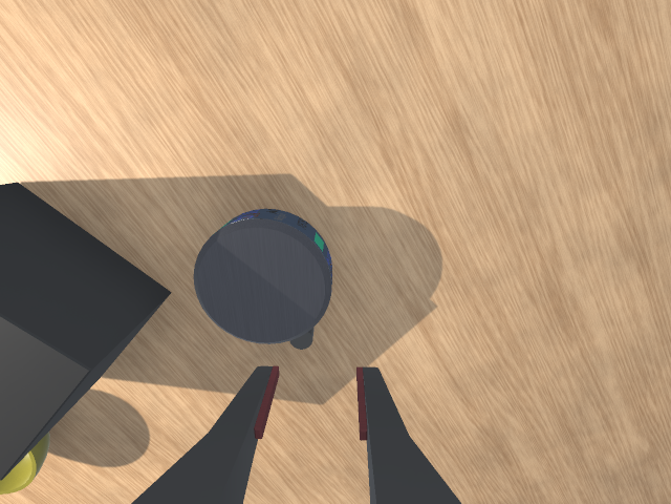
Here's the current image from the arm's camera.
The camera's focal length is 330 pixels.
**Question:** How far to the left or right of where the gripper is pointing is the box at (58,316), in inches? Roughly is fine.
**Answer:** left: 5 in

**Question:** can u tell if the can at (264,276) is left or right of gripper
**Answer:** left

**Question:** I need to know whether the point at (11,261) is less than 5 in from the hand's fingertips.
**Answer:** no

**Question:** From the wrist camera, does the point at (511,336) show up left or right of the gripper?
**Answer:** right

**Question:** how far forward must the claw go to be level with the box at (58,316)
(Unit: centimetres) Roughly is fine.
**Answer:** approximately 4 cm

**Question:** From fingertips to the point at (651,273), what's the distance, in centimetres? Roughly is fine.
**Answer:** approximately 26 cm

